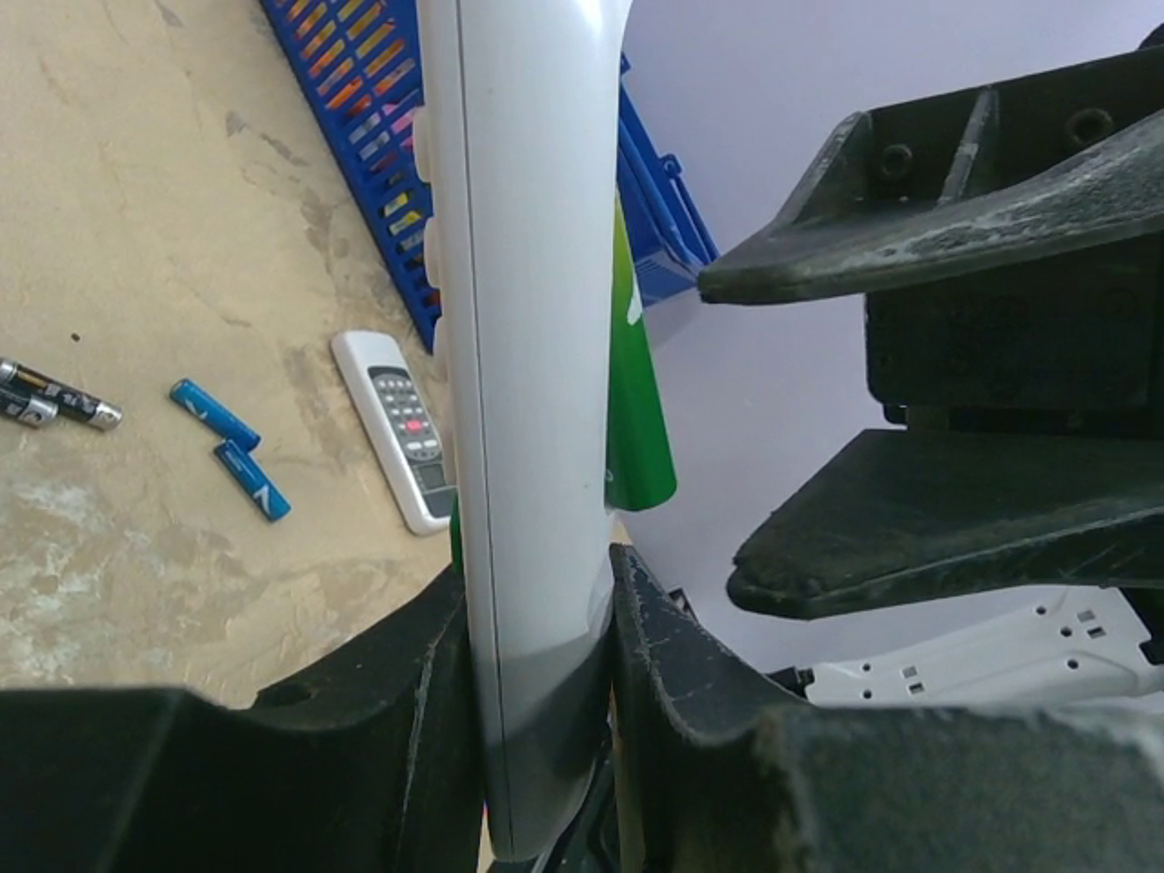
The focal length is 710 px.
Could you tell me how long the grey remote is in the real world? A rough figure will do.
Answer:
13 centimeters
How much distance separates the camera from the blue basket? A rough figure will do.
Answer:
51 centimeters
